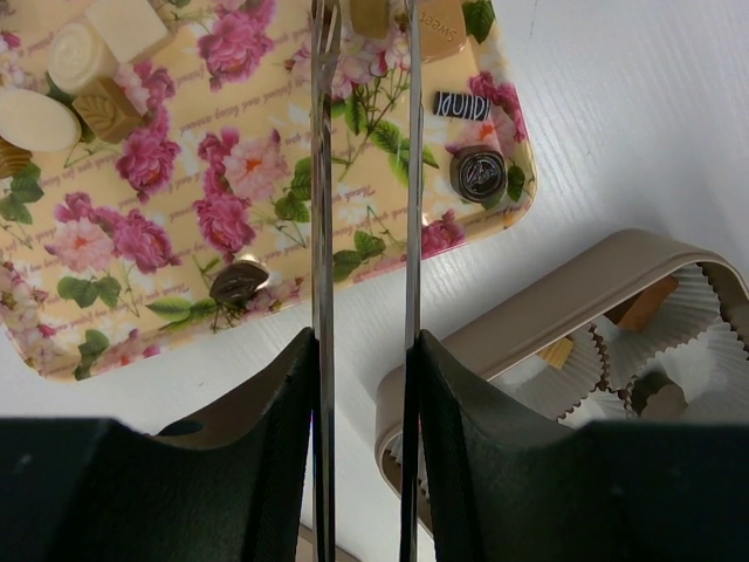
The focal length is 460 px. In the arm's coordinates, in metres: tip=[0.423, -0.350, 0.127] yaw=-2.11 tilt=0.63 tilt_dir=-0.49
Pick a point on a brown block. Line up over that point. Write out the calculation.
Brown block: pixel (630, 315)
Going straight down, the gripper lands at: (372, 276)
Error right in the image ≈ 0.132 m
Error up in the image ≈ -0.016 m
Image right, in the arm's axes = (cos(yaw), sin(yaw)) = (cos(-2.11), sin(-2.11)) = (-0.513, -0.858)
Image up, in the arm's axes = (-sin(yaw), cos(yaw)) = (0.858, -0.513)
Move = error right * image right + error up * image up = 0.132 * (-0.513, -0.858) + (-0.016) * (0.858, -0.513) = (-0.081, -0.105) m
Goal = tip + move = (0.423, -0.350) + (-0.081, -0.105) = (0.342, -0.455) m
Length of the move = sqrt((-0.081)^2 + (-0.105)^2) = 0.133 m
Lined up to begin with (within 0.02 m)? 0.133 >= 0.02, so no
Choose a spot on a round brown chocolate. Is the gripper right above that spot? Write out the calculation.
Round brown chocolate: pixel (476, 169)
Going straight down, the gripper lands at: (372, 276)
Error right in the image ≈ 0.050 m
Error up in the image ≈ 0.054 m
Image right, in the arm's axes = (cos(yaw), sin(yaw)) = (cos(-2.11), sin(-2.11)) = (-0.513, -0.858)
Image up, in the arm's axes = (-sin(yaw), cos(yaw)) = (0.858, -0.513)
Move = error right * image right + error up * image up = 0.050 * (-0.513, -0.858) + 0.054 * (0.858, -0.513) = (0.021, -0.071) m
Goal = tip + move = (0.423, -0.350) + (0.021, -0.071) = (0.444, -0.421) m
Length of the move = sqrt(0.021^2 + (-0.071)^2) = 0.074 m
Lined up (within 0.02 m)? 0.074 >= 0.02, so no
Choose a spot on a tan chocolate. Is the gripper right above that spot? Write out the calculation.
Tan chocolate: pixel (102, 105)
Going straight down, the gripper lands at: (372, 276)
Error right in the image ≈ -0.126 m
Error up in the image ≈ 0.083 m
Image right, in the arm's axes = (cos(yaw), sin(yaw)) = (cos(-2.11), sin(-2.11)) = (-0.513, -0.858)
Image up, in the arm's axes = (-sin(yaw), cos(yaw)) = (0.858, -0.513)
Move = error right * image right + error up * image up = -0.126 * (-0.513, -0.858) + 0.083 * (0.858, -0.513) = (0.136, 0.066) m
Goal = tip + move = (0.423, -0.350) + (0.136, 0.066) = (0.559, -0.284) m
Length of the move = sqrt(0.136^2 + 0.066^2) = 0.151 m
Lined up (within 0.02 m)? 0.151 >= 0.02, so no
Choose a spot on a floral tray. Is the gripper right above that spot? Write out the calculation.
Floral tray: pixel (118, 234)
Going straight down, the gripper lands at: (372, 276)
Error right in the image ≈ -0.138 m
Error up in the image ≈ 0.020 m
Image right, in the arm's axes = (cos(yaw), sin(yaw)) = (cos(-2.11), sin(-2.11)) = (-0.513, -0.858)
Image up, in the arm's axes = (-sin(yaw), cos(yaw)) = (0.858, -0.513)
Move = error right * image right + error up * image up = -0.138 * (-0.513, -0.858) + 0.020 * (0.858, -0.513) = (0.088, 0.108) m
Goal = tip + move = (0.423, -0.350) + (0.088, 0.108) = (0.511, -0.242) m
Length of the move = sqrt(0.088^2 + 0.108^2) = 0.139 m
Lined up (within 0.02 m)? 0.139 >= 0.02, so no
